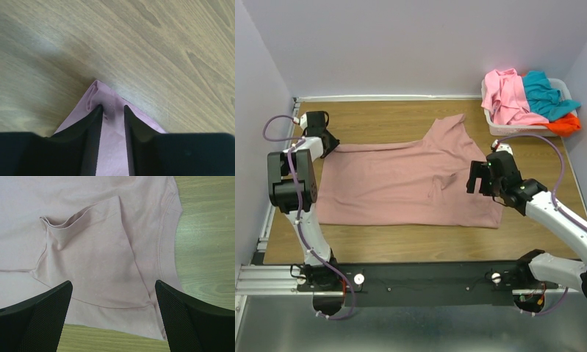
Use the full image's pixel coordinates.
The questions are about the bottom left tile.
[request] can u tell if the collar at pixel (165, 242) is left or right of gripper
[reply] Right, as far as I can tell.
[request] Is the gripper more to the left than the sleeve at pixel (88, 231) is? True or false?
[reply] False
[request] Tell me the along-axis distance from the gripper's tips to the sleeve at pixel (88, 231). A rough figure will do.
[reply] 12cm along the approach axis.
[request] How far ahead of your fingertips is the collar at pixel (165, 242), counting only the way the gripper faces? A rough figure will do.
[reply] About 9cm along the axis.
